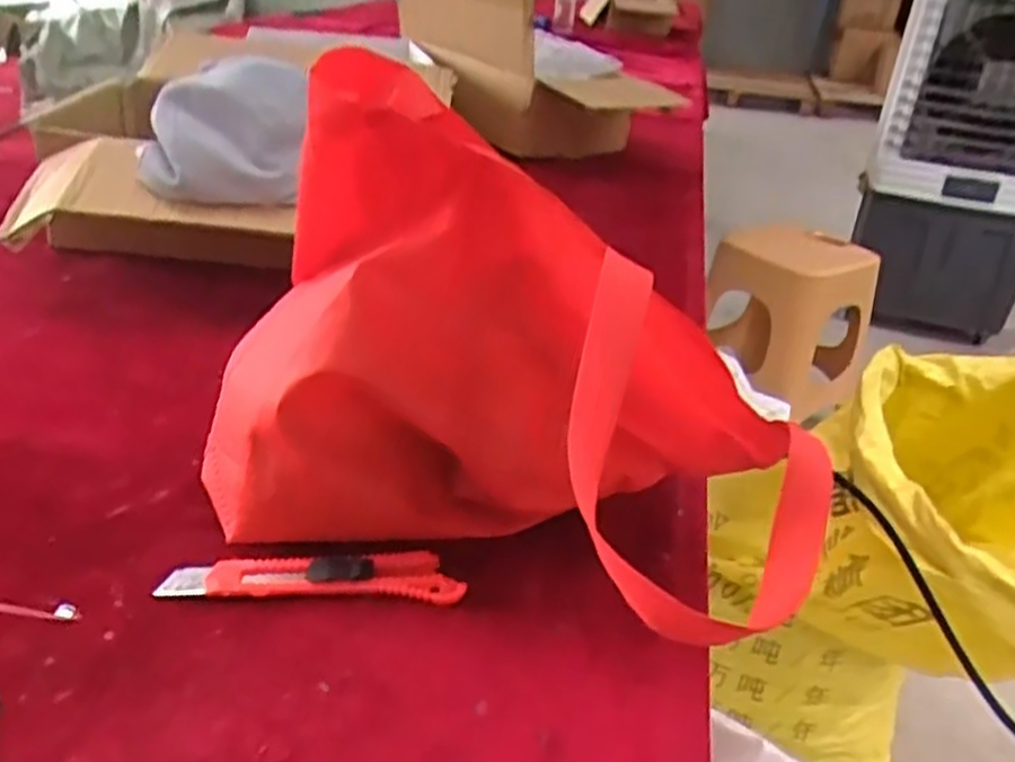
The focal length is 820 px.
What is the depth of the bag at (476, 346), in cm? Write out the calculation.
Edge pixels: (233, 350), (831, 497)
Real size across the line of sight ≈ 33.2 cm
Apparent size = √((831 - 233)² + (497 - 350)²) = 616 px
Distance = focal length · real size / apparent size = 820 · 33.2 / 616 = 44.2 cm
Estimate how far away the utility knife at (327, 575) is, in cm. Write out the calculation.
Edge pixels: (163, 579), (467, 585)
Real size across the line of sight ≈ 16.6 cm
Apparent size = √((467 - 163)² + (585 - 579)²) = 304 px
Distance = focal length · real size / apparent size = 820 · 16.6 / 304 = 44.8 cm
